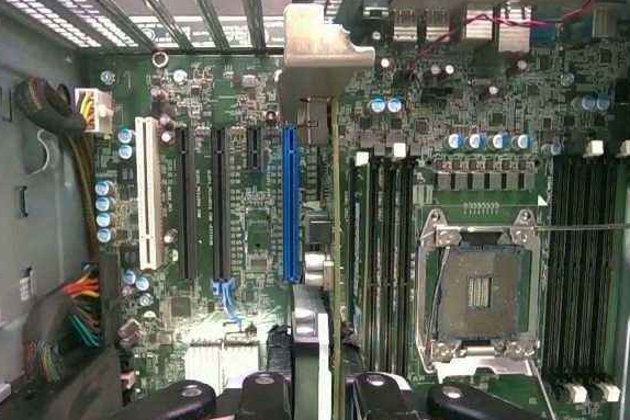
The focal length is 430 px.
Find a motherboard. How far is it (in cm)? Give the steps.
Pixel: (481, 170)
Opposite edges: (119, 261), (620, 234)
Size in pixels = √((620 - 119)² + (261 - 234)²) = 502 px
Real size ≈ 30.6 cm
Distance = focal length · real size / size in pixels = 430 · 30.6 / 502 = 26.2 cm
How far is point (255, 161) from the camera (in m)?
0.248
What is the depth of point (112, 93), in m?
0.249
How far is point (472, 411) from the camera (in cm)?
9.5
